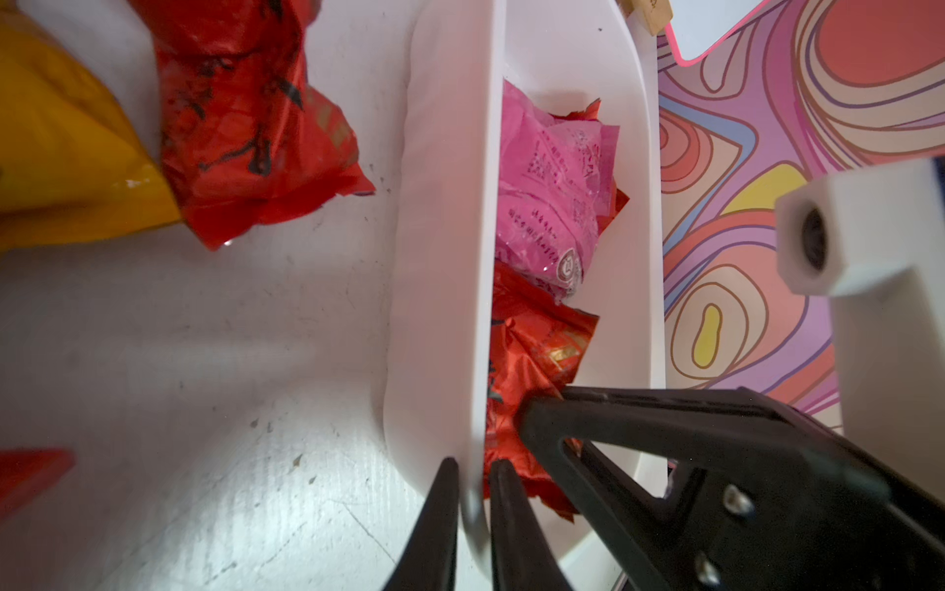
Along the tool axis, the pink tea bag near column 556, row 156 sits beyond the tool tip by 0.11 m.
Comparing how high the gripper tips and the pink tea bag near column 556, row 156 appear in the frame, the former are lower.
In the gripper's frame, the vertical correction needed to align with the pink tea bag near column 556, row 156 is 0.07 m up.
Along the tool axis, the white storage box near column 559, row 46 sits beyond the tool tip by 0.17 m.
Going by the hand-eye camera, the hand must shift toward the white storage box up.
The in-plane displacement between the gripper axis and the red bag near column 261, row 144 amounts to 0.05 m to the left and 0.08 m up.
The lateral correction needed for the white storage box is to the right.
